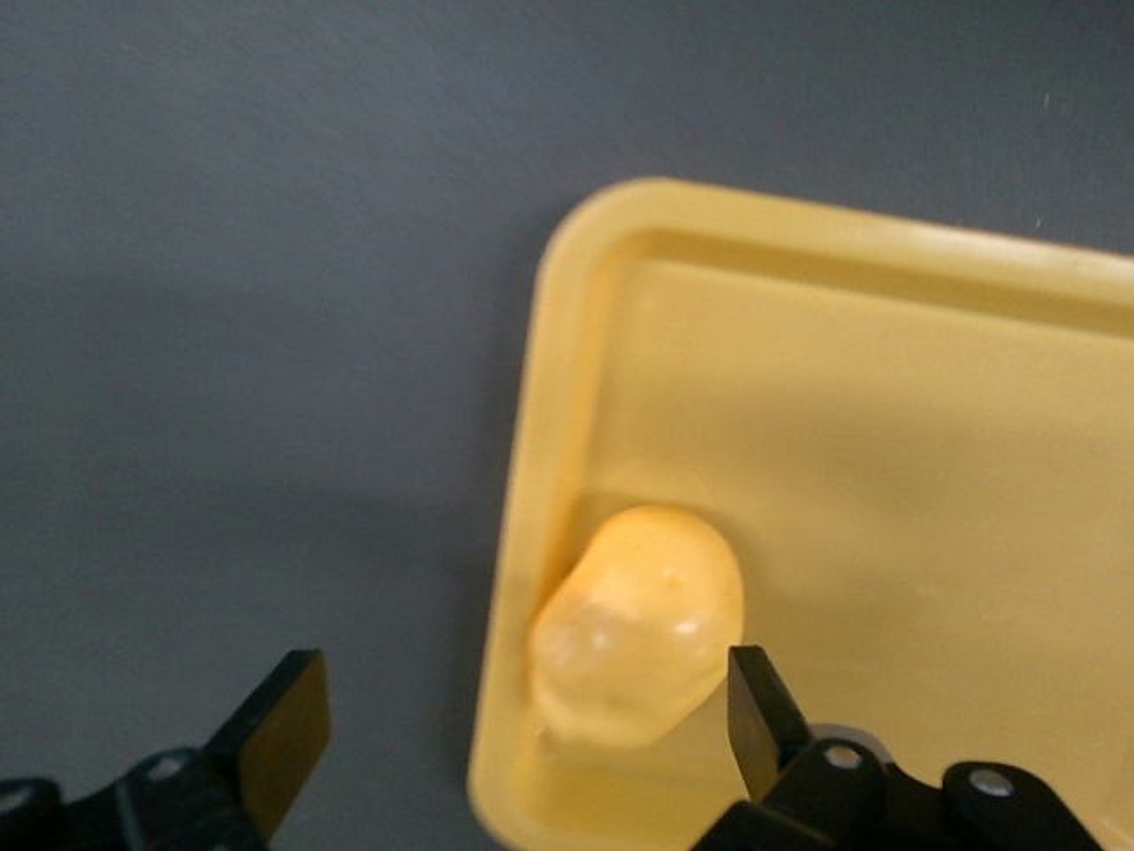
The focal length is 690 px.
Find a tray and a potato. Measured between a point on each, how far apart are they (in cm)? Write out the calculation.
Tray: at (922, 426), depth ≈ 25.0 cm
Potato: at (638, 621), depth ≈ 22.4 cm
Offset across the image ≈ 12.4 cm
Depth offset = 25.0 − 22.4 = 2.6 cm
Total distance = √(offset across the image² + depth offset²) = √(12.4² + 2.6²) = 12.7 cm
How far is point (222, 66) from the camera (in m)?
0.230
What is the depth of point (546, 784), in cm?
28.5
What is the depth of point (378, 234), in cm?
24.3
